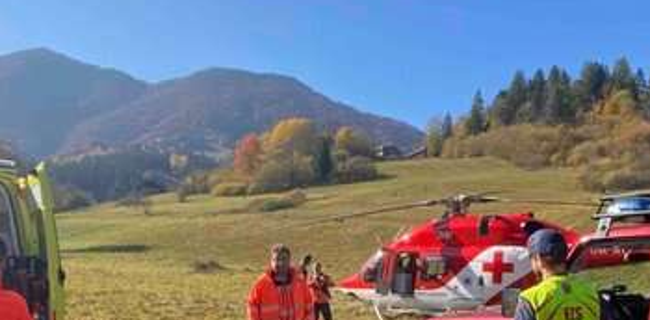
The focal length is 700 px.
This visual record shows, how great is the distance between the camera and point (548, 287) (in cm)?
370

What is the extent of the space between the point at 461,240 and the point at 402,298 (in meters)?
1.50

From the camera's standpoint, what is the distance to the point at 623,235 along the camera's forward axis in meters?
4.46

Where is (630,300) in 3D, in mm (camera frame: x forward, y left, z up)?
(4867, -2280, -1036)

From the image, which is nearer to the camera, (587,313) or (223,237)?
(587,313)

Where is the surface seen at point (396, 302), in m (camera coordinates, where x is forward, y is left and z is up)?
(12.40, -1.33, -2.58)

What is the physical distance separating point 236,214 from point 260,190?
18327 mm

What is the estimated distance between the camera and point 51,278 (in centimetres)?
620

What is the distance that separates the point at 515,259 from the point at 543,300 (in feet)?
24.4

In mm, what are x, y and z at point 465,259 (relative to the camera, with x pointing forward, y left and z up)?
(11816, -2463, -1729)

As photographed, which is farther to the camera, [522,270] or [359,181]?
[359,181]

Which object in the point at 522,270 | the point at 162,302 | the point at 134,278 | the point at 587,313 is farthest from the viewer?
the point at 134,278

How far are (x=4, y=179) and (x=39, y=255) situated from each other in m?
0.74

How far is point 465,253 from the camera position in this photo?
11.9 metres

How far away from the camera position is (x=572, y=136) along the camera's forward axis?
2948 inches

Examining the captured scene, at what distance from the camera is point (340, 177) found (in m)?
80.6

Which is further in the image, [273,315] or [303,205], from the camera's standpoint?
[303,205]

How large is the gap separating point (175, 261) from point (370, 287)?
27.6m

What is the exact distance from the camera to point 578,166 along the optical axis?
6107cm

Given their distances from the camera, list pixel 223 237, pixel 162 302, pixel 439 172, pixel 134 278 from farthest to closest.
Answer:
pixel 439 172 → pixel 223 237 → pixel 134 278 → pixel 162 302

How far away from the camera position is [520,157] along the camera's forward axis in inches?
2896

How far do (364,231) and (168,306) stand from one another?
2594 cm

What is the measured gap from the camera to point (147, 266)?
116ft
